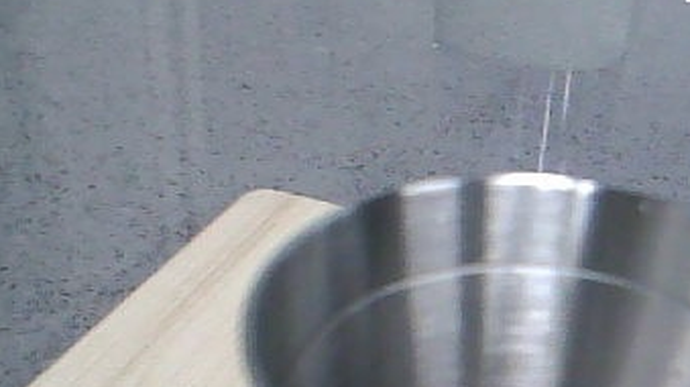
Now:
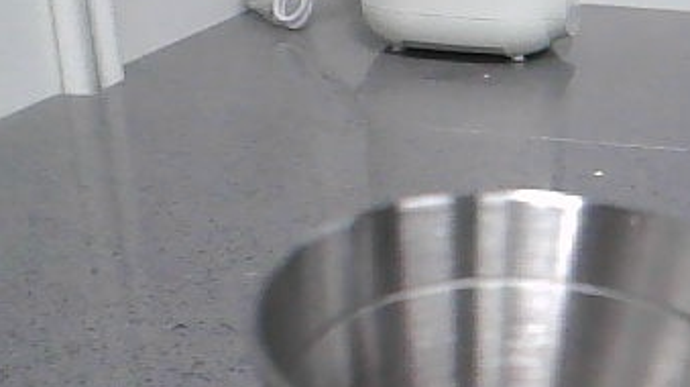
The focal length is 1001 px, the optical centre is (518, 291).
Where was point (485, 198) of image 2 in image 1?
moved
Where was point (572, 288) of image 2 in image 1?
moved
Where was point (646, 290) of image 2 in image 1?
moved
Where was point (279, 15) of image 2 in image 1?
out of view
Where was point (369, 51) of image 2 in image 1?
out of view
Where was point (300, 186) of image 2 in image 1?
out of view
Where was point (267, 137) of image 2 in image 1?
out of view
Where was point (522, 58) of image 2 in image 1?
out of view
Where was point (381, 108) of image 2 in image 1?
out of view
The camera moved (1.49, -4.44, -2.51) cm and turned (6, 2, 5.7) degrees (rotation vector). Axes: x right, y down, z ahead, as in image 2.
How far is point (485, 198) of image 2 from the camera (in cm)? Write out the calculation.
In image 1: it moved, so can't triangulate
Depth ≈ 11.3 cm
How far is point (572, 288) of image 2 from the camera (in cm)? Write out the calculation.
In image 1: it moved, so can't triangulate
Depth ≈ 12.0 cm
